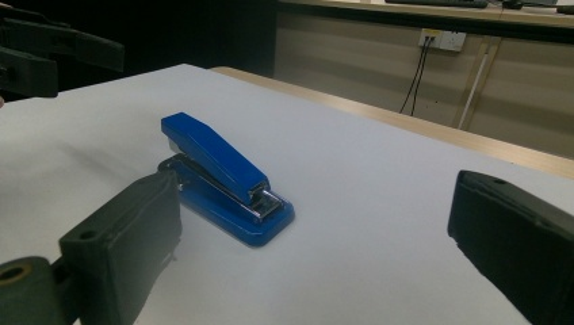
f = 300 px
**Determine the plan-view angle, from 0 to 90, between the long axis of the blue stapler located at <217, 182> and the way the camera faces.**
approx. 58 deg

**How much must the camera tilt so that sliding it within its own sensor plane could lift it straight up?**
approx. 32 deg

